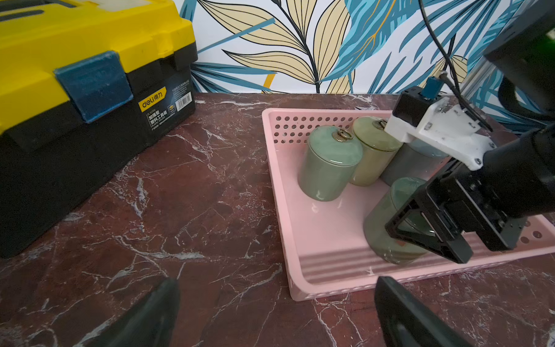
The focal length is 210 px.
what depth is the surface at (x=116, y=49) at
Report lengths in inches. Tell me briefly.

Around 9.5 in.

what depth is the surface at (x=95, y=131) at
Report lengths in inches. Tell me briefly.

Around 10.2 in.

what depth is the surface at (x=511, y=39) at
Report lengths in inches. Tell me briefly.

Around 4.9 in.

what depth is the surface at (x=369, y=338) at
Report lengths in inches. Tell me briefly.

Around 9.2 in.

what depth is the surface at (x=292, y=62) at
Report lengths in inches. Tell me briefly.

Around 20.4 in.

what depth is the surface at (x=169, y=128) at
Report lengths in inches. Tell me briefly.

Around 15.0 in.

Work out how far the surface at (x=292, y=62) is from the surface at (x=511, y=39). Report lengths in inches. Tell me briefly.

About 17.6 in apart.

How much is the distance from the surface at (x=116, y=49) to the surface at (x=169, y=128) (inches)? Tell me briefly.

My estimate is 6.1 in.

